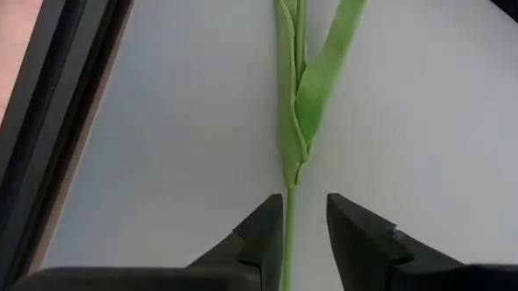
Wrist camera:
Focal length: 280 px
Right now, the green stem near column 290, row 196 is 0.046 meters from the gripper tips.
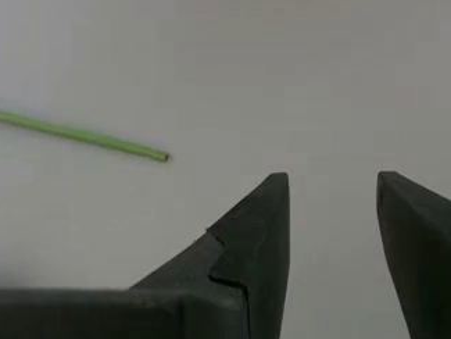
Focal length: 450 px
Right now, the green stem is 0.169 meters from the gripper tips.
